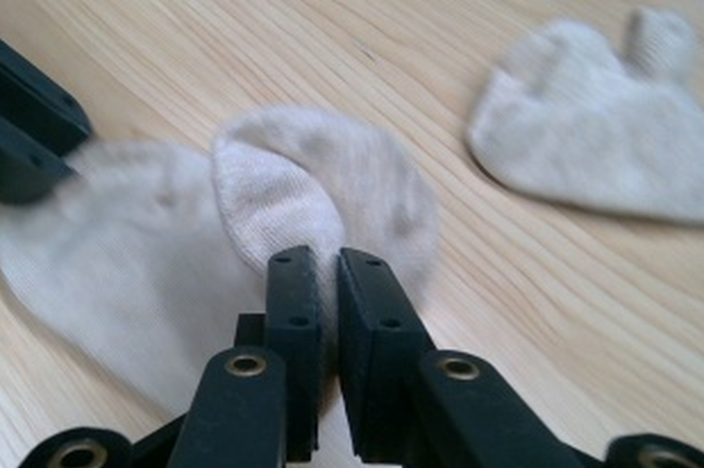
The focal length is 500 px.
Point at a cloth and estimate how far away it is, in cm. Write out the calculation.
Position in the image: (593, 135)
Edge pixels: (468, 145), (702, 113)
Size in the image = √((702 - 468)² + (145 - 113)²) = 236 px
True size ≈ 9.0 cm
Depth = focal length · true size / size in the image = 500 · 9.0 / 236 = 19.1 cm
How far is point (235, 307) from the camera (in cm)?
12.3
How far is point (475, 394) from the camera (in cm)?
6.3
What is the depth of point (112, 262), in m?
0.122
